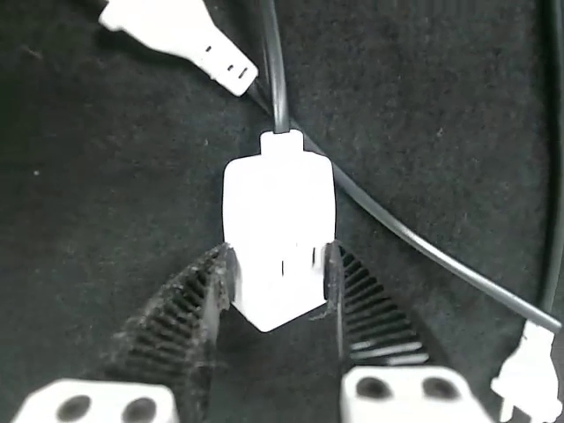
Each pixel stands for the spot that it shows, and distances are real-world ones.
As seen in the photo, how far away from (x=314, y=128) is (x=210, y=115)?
1.20 inches

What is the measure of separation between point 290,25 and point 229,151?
1.50 inches

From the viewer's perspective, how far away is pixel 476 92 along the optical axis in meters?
0.121

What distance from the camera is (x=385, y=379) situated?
7.8cm

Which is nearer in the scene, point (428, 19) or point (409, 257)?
point (428, 19)

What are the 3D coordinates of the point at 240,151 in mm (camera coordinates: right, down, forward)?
(-11, -16, 119)

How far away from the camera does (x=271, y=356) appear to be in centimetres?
14.7

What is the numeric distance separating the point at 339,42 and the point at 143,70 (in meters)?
0.054

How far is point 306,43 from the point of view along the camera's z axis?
110 mm

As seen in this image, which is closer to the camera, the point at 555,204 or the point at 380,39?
the point at 380,39

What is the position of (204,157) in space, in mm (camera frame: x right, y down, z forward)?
(-21, -14, 117)

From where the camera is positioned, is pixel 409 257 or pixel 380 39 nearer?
pixel 380 39

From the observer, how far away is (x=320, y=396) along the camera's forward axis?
15.6cm

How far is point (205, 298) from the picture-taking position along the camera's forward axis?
4.06 inches

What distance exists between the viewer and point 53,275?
0.124 meters

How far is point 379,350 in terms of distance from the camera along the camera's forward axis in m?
0.088

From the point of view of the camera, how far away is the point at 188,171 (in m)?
0.117

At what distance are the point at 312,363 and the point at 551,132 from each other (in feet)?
0.371

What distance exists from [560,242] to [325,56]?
0.105 meters

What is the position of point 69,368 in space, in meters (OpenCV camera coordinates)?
(-0.071, 0.056, 0.138)
